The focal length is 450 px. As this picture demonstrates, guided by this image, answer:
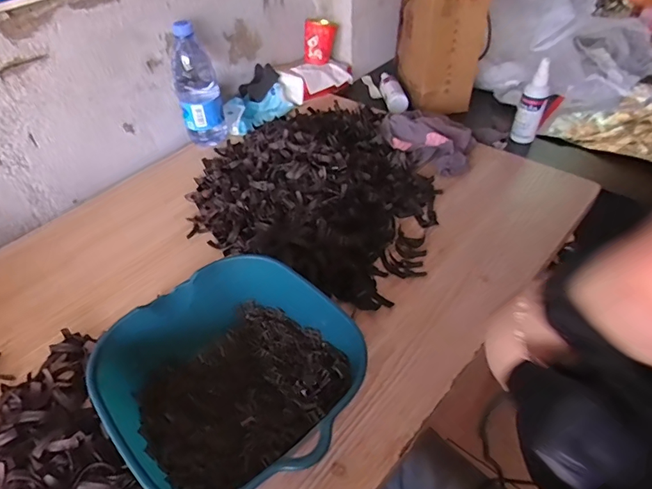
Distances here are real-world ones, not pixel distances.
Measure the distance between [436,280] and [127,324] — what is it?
0.350 meters

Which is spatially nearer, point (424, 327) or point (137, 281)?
point (424, 327)

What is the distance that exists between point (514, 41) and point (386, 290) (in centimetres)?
63.2

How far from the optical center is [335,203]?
0.596 metres

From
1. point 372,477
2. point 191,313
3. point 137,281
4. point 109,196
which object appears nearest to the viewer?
point 372,477

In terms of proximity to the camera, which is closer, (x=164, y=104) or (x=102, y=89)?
(x=102, y=89)

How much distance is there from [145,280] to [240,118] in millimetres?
383

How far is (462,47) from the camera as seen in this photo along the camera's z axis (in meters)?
0.787

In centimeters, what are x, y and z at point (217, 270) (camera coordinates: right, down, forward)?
(-11.4, 2.7, 46.2)

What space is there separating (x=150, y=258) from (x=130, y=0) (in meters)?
0.380

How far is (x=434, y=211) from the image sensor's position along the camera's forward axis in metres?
0.628

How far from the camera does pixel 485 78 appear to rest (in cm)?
90.6

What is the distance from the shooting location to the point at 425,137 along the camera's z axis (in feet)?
2.275

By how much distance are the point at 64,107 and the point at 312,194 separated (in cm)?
38.4

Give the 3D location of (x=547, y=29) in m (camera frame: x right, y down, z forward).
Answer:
(0.412, -0.400, 0.871)

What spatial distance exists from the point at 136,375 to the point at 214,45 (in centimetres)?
60.7

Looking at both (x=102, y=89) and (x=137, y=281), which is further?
(x=102, y=89)

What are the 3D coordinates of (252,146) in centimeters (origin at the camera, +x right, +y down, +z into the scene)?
(-11.6, -15.3, 70.5)

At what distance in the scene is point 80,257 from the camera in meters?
0.616

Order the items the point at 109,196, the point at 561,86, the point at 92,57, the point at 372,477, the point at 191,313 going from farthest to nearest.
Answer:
the point at 561,86 > the point at 109,196 > the point at 92,57 > the point at 191,313 > the point at 372,477

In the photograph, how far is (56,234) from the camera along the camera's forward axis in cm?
66.1

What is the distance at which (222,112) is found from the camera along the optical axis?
79.0 cm

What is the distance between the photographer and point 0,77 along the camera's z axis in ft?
1.855
